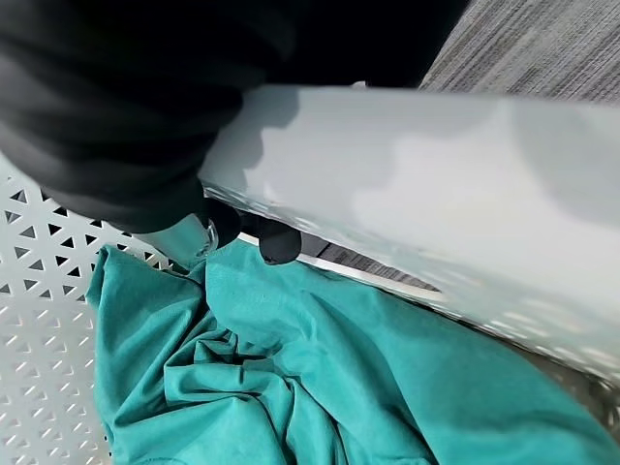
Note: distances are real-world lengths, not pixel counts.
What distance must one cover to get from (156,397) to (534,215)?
0.181 m

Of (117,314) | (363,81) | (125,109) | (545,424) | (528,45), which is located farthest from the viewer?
(528,45)

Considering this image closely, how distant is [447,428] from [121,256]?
0.575 feet

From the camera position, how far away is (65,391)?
0.192 metres

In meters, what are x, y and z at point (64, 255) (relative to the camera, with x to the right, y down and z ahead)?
(-0.127, 0.005, 0.171)

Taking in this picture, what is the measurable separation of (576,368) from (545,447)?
0.084 ft

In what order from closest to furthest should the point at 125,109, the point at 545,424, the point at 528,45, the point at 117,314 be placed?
the point at 125,109 → the point at 545,424 → the point at 117,314 → the point at 528,45

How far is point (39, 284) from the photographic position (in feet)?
0.549

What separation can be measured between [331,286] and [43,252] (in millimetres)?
152

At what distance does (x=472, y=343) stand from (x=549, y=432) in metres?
0.032

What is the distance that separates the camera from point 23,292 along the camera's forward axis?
0.536 feet

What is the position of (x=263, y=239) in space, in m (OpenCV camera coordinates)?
(-0.011, -0.002, 0.105)

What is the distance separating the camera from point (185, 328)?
0.177m

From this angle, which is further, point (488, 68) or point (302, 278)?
point (488, 68)

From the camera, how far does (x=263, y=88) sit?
0.061 meters

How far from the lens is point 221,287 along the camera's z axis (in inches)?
6.60

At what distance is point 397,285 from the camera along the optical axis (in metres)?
0.105

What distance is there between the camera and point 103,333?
0.169m

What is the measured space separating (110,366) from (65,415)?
6.7 centimetres

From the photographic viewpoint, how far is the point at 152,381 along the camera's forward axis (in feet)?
0.539

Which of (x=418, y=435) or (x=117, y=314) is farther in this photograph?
(x=117, y=314)

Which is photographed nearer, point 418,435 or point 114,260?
point 418,435

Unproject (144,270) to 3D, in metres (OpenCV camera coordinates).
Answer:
(-0.087, 0.014, 0.178)
